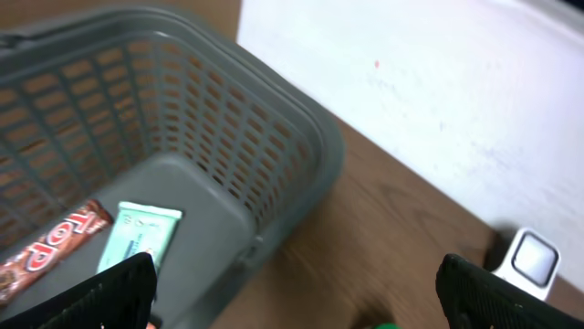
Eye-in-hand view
Lateral offset, tool tip to the pale blue packet? Roughly is fine. Don't use digits.
=> two hundred eleven millimetres left
Lateral offset, tool tip to the grey basket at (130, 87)? Roughly is fine. Don't use digits.
=> two hundred eleven millimetres left
Would a 120 millimetres advance of the TCP along its approach vector fall short of the pale blue packet?
=> yes
Along the gripper's forward direction, how far do the fingertips have left to the grey basket? Roughly is fine. Don't use digits.
=> three hundred fifteen millimetres
